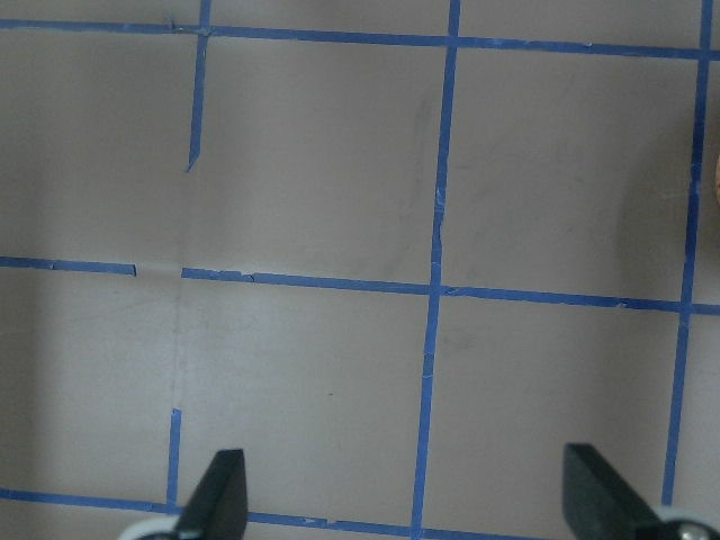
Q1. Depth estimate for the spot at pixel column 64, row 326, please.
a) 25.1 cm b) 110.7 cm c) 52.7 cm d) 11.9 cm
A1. c

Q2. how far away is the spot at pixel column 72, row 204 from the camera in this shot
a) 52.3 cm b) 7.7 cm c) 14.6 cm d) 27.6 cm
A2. a

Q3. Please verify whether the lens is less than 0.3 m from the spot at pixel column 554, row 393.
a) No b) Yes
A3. a

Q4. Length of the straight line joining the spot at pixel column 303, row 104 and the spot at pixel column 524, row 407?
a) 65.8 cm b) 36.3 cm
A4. b

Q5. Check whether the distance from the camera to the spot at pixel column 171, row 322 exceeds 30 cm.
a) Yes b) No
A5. a

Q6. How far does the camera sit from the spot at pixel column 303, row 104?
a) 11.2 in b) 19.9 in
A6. b

